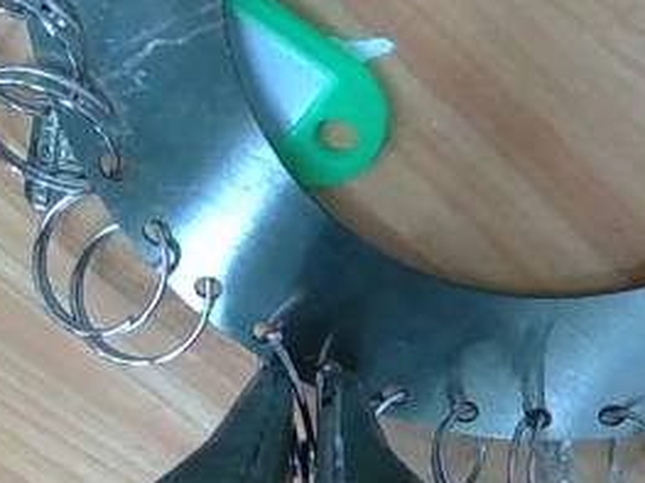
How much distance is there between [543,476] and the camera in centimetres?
15.9

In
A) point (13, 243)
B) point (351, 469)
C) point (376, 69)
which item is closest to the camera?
point (351, 469)

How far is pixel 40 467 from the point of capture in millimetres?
177

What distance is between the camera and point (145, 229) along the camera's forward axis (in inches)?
5.75

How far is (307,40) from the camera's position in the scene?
0.129 meters

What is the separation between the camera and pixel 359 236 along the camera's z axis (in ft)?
0.464

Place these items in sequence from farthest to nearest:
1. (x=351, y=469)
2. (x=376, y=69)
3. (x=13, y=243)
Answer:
1. (x=13, y=243)
2. (x=376, y=69)
3. (x=351, y=469)

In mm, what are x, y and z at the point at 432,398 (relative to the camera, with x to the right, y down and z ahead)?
(18, 25, 153)

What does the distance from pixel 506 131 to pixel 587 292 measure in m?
0.029

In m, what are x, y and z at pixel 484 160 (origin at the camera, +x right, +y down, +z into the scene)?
(0.023, -0.011, 0.135)

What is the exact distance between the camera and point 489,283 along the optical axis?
5.69 inches

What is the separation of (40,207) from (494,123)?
0.071 m

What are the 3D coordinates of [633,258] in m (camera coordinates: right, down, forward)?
(0.046, 0.003, 0.139)

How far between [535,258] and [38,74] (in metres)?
0.077

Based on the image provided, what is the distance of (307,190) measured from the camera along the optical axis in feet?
0.463

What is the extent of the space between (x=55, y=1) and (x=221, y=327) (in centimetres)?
5.5

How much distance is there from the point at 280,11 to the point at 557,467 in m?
0.087

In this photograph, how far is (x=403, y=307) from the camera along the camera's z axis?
0.146 m

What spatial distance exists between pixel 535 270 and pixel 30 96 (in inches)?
3.10

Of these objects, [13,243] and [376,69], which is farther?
[13,243]

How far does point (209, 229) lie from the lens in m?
0.144

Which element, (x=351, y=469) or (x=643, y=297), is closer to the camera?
(x=351, y=469)

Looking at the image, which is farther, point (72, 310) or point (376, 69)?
point (72, 310)
